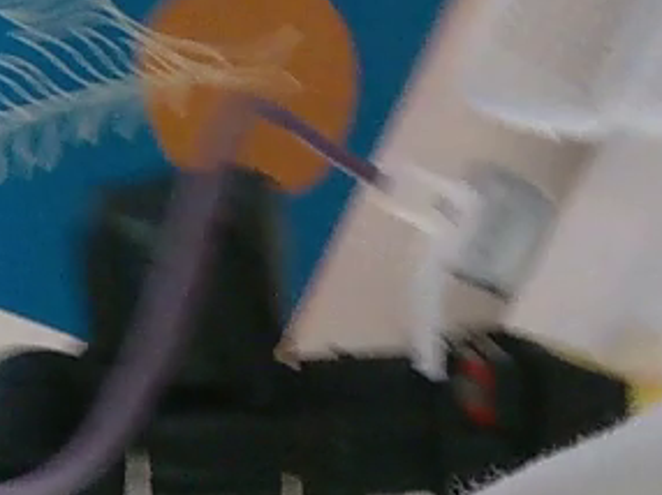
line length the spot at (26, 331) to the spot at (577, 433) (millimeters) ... 472
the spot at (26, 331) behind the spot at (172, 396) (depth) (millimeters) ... 355
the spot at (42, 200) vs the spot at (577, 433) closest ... spot at (577, 433)
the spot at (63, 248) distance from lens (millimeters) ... 663
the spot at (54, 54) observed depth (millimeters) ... 631
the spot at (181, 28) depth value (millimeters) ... 645
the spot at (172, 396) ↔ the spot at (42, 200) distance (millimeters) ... 376
